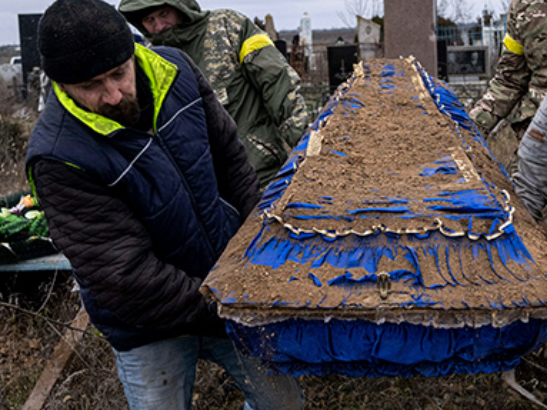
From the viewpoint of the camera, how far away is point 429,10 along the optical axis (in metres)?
6.21

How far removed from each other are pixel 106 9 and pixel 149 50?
0.71 feet

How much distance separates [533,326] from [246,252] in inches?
28.0

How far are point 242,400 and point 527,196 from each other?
5.46ft

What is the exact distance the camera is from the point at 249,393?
8.49 feet

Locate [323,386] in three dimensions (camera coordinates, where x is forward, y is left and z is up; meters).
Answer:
(3.50, -0.23, -0.82)

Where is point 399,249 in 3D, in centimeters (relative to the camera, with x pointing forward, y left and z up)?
(177, -29, -10)

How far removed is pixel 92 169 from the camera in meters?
2.11

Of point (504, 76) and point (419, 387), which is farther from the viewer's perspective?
point (504, 76)

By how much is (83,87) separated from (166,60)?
30cm

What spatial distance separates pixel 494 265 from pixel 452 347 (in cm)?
21

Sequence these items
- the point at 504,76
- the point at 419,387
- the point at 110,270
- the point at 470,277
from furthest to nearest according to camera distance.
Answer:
the point at 504,76 → the point at 419,387 → the point at 110,270 → the point at 470,277

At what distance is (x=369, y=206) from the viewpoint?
1899mm

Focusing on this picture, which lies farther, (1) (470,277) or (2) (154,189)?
(2) (154,189)

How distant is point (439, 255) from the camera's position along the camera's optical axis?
1.74 meters

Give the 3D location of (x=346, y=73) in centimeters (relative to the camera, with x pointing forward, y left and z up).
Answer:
(953, -92, 166)

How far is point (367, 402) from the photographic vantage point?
3213mm

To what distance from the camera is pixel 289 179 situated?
2307mm

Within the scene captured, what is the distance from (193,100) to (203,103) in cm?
8

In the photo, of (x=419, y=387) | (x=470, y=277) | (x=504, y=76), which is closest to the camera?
(x=470, y=277)

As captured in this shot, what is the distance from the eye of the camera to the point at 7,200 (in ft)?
17.7

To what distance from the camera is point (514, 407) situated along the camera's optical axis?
283 cm

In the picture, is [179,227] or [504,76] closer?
[179,227]
